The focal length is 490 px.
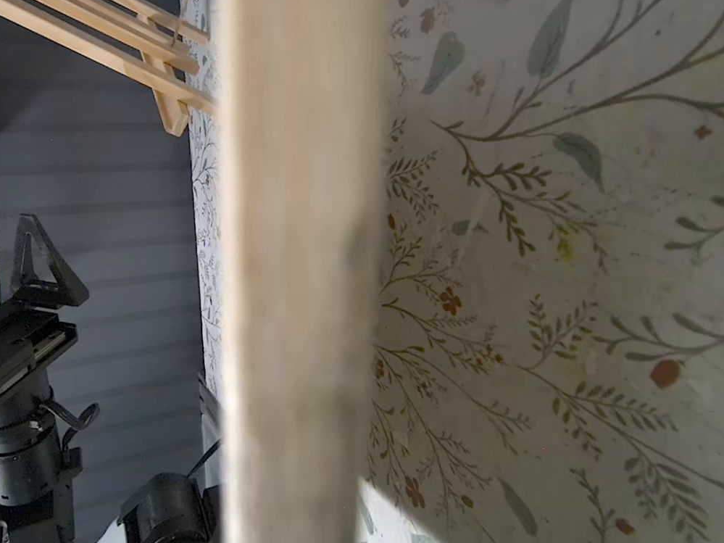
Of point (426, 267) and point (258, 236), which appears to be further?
point (426, 267)

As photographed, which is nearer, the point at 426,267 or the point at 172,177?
the point at 426,267

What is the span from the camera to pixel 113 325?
0.735 meters

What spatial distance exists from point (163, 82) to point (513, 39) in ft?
1.030

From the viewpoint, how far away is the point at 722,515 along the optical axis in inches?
6.84

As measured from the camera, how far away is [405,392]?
0.992ft

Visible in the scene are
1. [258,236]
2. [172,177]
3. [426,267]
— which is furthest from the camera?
[172,177]

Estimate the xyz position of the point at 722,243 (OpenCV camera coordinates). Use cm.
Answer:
(10.5, -0.8, 16.4)

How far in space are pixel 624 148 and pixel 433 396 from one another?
15.3 centimetres

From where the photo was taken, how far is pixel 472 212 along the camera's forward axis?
243mm

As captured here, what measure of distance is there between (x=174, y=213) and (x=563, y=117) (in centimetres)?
68.7

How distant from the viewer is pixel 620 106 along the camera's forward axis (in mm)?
182

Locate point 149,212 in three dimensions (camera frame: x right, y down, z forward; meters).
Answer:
(-0.347, -0.089, 0.743)

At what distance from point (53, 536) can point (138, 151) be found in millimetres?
524

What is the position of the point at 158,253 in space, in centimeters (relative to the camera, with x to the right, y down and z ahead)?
(-33.9, -2.8, 75.9)

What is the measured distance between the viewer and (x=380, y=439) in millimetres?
332

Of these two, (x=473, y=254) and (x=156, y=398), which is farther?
(x=156, y=398)

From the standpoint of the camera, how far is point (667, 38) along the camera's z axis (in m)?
0.168

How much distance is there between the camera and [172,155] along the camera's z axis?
75.1 cm

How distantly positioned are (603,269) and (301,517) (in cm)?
17.2

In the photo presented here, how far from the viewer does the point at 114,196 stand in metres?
0.708

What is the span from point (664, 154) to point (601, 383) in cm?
8.0

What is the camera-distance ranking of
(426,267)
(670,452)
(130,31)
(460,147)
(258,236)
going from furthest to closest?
(130,31) > (426,267) > (460,147) > (670,452) > (258,236)
